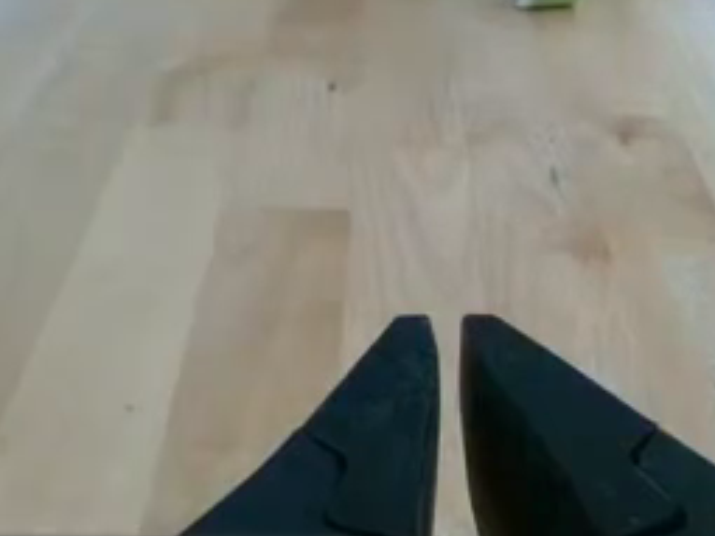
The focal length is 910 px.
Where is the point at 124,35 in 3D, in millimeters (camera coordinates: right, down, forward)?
(-115, -115, 441)

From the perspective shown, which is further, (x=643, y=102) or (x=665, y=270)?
(x=643, y=102)

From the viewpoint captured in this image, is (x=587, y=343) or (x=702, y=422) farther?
(x=587, y=343)

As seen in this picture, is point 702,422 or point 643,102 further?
point 643,102

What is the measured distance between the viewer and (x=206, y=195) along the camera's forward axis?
34.2cm

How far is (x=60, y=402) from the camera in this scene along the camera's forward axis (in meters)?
0.264

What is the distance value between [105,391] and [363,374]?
19.5 cm

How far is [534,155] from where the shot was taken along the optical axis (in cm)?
37.0

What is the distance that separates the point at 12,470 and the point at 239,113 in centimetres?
19.0

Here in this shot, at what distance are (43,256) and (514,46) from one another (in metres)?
0.250

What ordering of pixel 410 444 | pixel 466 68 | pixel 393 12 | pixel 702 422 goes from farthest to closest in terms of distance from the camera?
pixel 393 12 > pixel 466 68 > pixel 702 422 > pixel 410 444

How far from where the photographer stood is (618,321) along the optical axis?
0.973ft

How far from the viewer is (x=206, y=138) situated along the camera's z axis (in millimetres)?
372

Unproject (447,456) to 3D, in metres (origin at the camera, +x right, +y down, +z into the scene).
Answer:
(0.025, 0.051, 0.255)

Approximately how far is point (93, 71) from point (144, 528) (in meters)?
0.246

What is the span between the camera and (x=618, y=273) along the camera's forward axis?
31.5 cm

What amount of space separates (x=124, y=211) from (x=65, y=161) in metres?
0.043

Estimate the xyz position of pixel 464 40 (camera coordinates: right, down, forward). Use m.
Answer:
(0.053, -0.114, 0.446)

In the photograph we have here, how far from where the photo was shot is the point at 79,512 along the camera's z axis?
0.778 feet

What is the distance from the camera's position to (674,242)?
0.328 metres

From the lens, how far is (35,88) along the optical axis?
397mm

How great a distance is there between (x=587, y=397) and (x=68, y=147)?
0.318 m

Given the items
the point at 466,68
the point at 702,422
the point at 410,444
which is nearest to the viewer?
the point at 410,444
